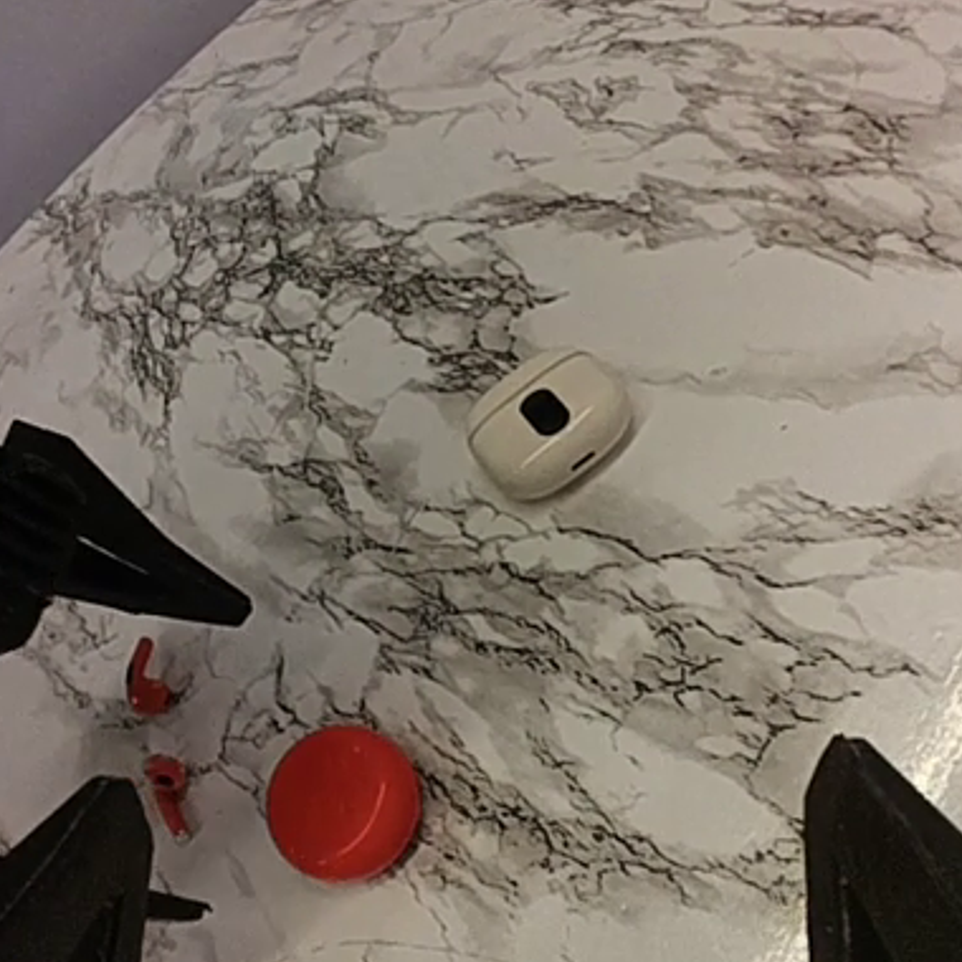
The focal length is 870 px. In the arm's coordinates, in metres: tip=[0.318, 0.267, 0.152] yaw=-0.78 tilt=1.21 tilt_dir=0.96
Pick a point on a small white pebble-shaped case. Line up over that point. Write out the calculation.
Small white pebble-shaped case: at (555, 416)
Going straight down, the gripper lands at: (669, 916)
Offset right in the image: about -0.010 m
Offset up in the image: about 0.153 m
Image right, in the arm's axes = (cos(yaw), sin(yaw)) = (cos(-0.78), sin(-0.78)) = (0.711, -0.703)
Image up, in the arm's axes = (-sin(yaw), cos(yaw)) = (0.703, 0.711)
Move = offset right * image right + offset up * image up = -0.010 * (0.711, -0.703) + 0.153 * (0.703, 0.711) = (0.100, 0.116) m
Target = tip + move = (0.318, 0.267) + (0.100, 0.116) = (0.418, 0.383) m
Length of the move = sqrt(0.100^2 + 0.116^2) = 0.153 m
Already lined up (within 0.02 m)? 0.153 >= 0.02, so no
